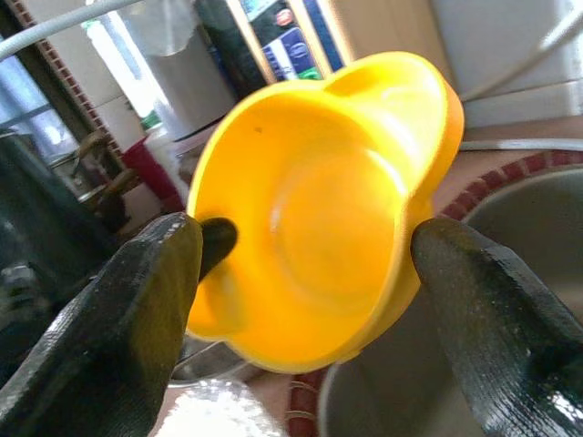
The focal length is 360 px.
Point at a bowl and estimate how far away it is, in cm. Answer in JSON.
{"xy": [328, 228], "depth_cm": 16.9}
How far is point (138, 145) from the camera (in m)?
0.704
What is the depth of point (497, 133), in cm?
39.9
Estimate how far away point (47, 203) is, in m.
0.454
